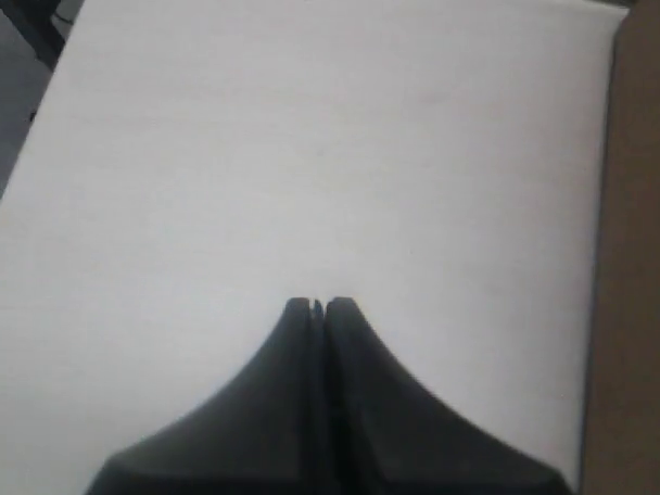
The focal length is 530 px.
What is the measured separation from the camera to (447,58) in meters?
0.358

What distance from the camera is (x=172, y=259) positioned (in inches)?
11.99

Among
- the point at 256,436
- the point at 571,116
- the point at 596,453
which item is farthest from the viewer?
the point at 571,116

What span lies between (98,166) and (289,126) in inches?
4.66

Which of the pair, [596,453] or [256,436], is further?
[596,453]

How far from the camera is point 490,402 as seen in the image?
0.285 m

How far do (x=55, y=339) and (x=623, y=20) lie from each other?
40.9 cm

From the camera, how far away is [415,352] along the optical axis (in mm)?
292

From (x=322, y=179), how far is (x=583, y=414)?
189 millimetres

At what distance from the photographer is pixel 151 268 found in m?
0.303

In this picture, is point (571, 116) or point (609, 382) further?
point (571, 116)

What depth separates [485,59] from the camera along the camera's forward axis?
0.358 m

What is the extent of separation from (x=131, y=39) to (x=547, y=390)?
334 millimetres

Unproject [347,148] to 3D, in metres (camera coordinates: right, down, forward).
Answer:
(0.011, -0.062, 0.332)

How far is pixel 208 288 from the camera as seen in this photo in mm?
300

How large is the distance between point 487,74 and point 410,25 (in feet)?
0.210

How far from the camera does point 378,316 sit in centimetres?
29.8

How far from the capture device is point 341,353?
93 millimetres

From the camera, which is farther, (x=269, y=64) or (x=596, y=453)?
(x=269, y=64)

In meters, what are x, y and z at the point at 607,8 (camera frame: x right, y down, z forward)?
(0.196, -0.169, 0.374)

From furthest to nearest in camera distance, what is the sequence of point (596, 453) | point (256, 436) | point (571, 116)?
point (571, 116) > point (596, 453) > point (256, 436)

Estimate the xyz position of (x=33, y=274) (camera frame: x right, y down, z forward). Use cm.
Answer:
(-16.5, 1.4, 30.0)

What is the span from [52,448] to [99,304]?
0.073m
